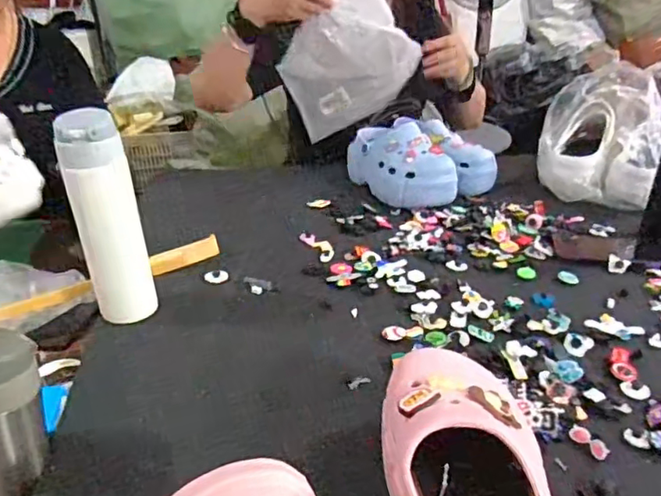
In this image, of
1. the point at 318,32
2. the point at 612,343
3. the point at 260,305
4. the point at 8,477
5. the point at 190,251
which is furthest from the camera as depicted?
the point at 318,32

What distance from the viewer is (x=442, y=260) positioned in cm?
78.3

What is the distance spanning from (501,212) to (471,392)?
535 mm

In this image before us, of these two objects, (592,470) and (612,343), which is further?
(612,343)

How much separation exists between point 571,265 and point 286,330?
1.308 feet

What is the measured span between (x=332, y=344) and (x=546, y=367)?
223 millimetres

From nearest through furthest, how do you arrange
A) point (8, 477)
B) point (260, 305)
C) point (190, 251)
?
point (8, 477), point (260, 305), point (190, 251)

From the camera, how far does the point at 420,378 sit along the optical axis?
1.416ft

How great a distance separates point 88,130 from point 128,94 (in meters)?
2.255

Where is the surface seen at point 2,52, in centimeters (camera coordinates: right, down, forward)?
(-65.1, -38.4, 119.9)

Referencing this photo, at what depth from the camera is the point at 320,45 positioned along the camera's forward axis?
40.01 inches

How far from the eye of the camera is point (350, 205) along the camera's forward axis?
3.175ft

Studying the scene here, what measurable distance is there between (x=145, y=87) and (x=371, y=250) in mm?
2128

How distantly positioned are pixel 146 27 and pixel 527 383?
2577mm

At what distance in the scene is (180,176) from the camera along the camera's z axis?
1.060 m

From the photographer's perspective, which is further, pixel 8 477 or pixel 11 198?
pixel 11 198

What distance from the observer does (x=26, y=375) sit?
44.4 cm

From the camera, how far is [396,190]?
0.942m

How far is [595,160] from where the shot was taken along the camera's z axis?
3.177 ft

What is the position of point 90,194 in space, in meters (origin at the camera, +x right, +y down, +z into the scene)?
(-0.239, -0.051, 0.588)

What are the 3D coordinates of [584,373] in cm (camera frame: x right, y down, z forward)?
(25.4, 12.6, 55.6)

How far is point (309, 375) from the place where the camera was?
22.75 inches

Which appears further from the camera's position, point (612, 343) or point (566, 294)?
point (566, 294)
